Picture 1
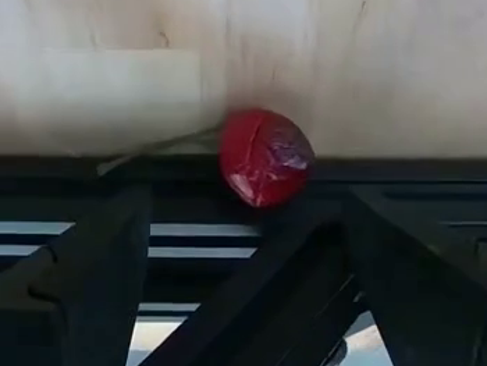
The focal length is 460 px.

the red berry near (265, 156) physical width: 2 centimetres
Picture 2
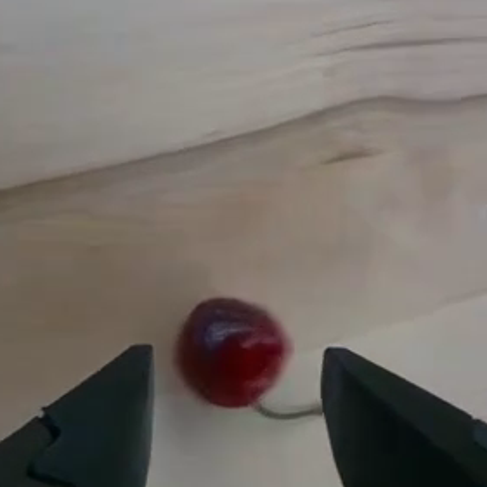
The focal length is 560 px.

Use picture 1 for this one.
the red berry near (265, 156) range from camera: 10 centimetres
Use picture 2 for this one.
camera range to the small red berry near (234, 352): 11 centimetres
